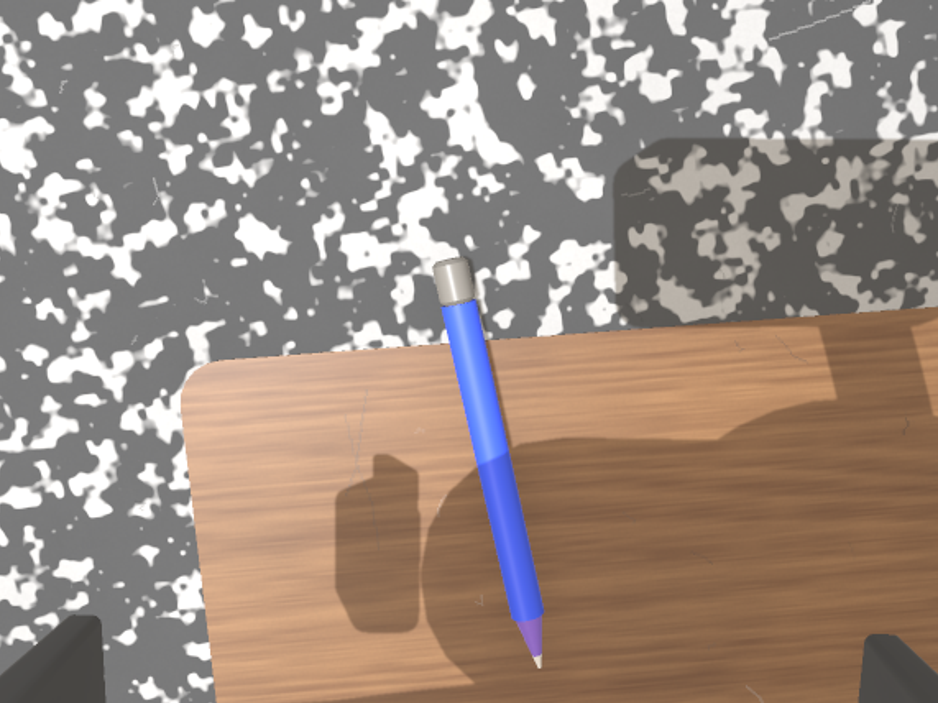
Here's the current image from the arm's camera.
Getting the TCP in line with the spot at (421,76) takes 15 mm to the left and 85 mm up.
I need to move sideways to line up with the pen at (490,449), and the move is 1 mm to the right.
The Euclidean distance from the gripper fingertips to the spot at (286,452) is 131 mm.
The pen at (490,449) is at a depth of 234 mm.
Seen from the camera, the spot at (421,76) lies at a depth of 227 mm.
